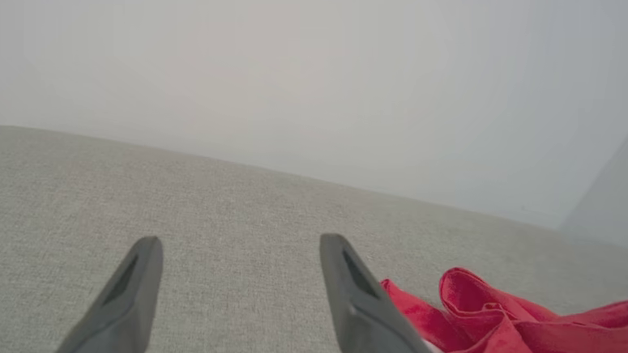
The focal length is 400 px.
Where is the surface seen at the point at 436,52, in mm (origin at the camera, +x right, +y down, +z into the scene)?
(179, -187, 642)

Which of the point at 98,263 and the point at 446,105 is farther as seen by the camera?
the point at 446,105

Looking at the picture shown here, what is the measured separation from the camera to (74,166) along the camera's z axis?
1.186 ft

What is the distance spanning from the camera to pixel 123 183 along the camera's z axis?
1.172 ft

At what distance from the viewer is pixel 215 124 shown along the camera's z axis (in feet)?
2.076

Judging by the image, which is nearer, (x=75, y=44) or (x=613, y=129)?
(x=75, y=44)

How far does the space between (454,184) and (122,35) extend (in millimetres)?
612

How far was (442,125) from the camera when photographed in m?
0.710

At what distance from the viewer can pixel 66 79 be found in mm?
556

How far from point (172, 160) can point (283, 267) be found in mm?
189

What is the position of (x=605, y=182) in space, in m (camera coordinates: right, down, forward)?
(0.533, 0.012, 0.827)

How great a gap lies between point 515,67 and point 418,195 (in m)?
0.257

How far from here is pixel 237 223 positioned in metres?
0.347

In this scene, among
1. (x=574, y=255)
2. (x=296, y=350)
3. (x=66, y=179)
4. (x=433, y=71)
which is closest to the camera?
(x=296, y=350)

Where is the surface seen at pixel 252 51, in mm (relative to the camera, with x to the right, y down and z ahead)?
(-92, -184, 588)

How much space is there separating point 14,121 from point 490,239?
681 mm

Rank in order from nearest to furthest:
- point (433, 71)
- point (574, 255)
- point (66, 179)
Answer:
point (66, 179), point (574, 255), point (433, 71)

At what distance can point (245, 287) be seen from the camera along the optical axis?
0.285 m

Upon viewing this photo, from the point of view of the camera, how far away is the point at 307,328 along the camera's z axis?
27.1 centimetres

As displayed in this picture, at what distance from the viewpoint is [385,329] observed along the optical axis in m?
0.080

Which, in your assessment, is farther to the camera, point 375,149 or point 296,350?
point 375,149

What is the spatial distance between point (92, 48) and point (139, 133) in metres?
0.144

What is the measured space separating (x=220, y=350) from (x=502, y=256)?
297mm
